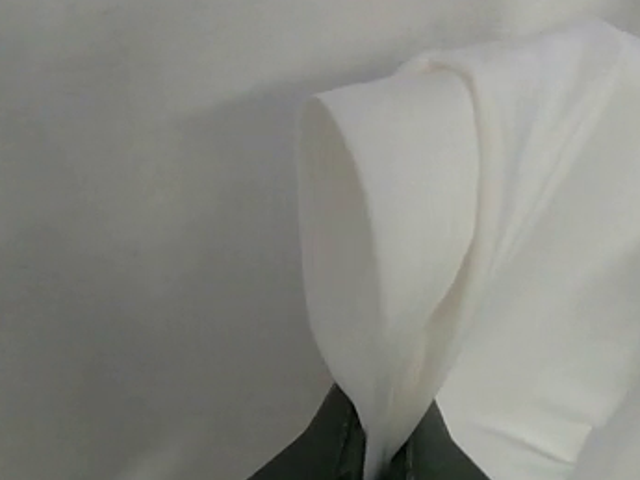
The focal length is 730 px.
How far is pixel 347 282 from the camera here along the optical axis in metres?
0.12

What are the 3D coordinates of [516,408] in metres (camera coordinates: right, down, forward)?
(0.051, 0.044, 0.181)

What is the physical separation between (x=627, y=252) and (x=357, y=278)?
87 mm

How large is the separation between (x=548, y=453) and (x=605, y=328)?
0.04m

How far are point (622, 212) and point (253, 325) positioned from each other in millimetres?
95

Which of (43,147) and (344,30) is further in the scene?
(344,30)

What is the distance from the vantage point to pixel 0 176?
152 millimetres

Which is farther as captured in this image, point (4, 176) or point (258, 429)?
point (258, 429)

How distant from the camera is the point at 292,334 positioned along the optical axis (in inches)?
7.76

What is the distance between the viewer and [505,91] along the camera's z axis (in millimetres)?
130

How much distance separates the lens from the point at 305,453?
9.9 centimetres

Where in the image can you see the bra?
(514, 262)

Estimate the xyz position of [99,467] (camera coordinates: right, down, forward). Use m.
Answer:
(-0.048, 0.051, 0.164)

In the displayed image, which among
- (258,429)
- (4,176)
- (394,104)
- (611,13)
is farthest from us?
(611,13)

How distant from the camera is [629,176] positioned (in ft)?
0.52

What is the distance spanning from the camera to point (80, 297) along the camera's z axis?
0.529 ft

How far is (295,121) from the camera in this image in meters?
0.20

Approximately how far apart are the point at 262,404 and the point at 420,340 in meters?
0.08
